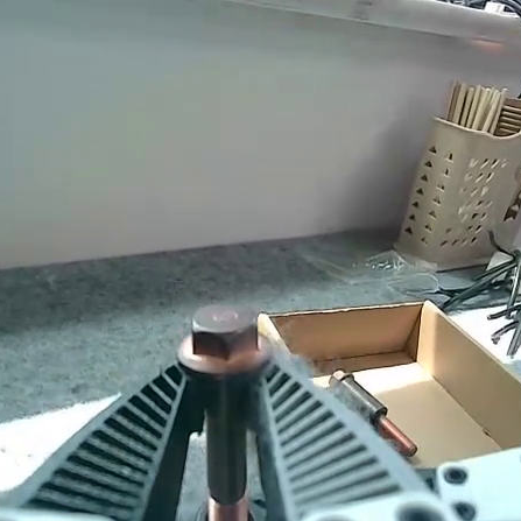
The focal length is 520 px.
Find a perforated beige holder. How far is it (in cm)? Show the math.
Pixel: (478, 177)
Edges: (451, 268), (494, 136)
Apparent span = sqrt((494 - 451)^2 + (268 - 136)^2) = 139 px
True span ≈ 15.2 cm
Distance = focal length * true span / apparent span = 520 * 15.2 / 139 = 56.9 cm
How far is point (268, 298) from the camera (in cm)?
49.5
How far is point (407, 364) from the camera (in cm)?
43.1
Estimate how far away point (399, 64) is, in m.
0.581
